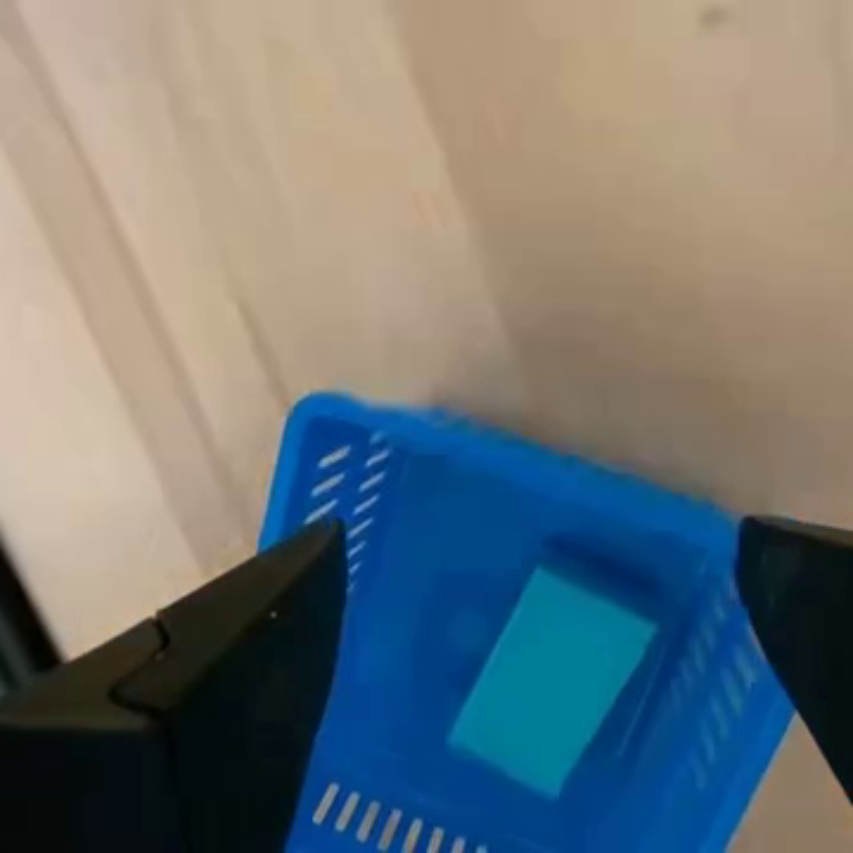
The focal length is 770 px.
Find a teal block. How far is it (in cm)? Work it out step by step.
Position in the image: (569, 650)
Opposite edges: (491, 651), (608, 714)
Size in the image = √((608 − 491)² + (714 − 651)²) = 133 px
Physical size ≈ 3.5 cm
Distance from the camera = focal length × physical size / size in the image = 770 × 3.5 / 133 = 20.3 cm
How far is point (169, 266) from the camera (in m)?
0.216
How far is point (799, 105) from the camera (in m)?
0.172
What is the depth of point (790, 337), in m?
0.185
